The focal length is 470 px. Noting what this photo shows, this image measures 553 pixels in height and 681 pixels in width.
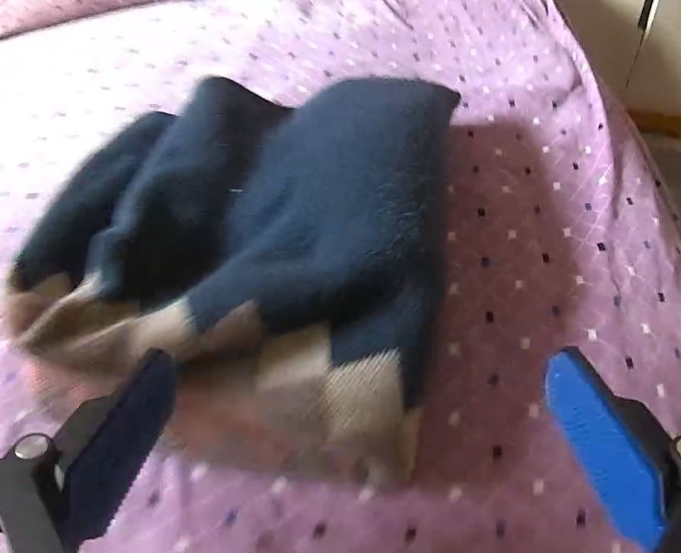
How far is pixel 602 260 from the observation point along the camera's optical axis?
0.345 m

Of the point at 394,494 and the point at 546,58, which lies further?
the point at 546,58

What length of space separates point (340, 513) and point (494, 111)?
414 millimetres

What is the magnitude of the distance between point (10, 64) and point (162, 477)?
80.2 centimetres

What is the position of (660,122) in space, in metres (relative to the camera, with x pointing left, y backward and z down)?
(-1.017, -1.175, -0.457)

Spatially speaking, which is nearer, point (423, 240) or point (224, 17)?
point (423, 240)

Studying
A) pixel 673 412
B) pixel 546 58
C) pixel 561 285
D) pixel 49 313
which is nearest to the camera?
pixel 49 313

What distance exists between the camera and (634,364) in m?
0.293

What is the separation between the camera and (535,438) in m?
0.274

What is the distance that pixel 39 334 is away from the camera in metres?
0.235

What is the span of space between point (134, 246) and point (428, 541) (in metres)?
0.254

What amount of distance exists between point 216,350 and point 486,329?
18.8 cm

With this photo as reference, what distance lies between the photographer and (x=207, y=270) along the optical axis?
0.293m

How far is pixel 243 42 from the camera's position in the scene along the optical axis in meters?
0.588

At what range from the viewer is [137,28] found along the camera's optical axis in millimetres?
659

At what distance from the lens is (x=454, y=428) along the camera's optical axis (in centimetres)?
28.6

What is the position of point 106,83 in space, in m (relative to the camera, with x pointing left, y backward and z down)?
(0.334, -0.560, -0.259)

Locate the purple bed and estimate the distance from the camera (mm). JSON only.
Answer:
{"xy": [510, 513], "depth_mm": 249}
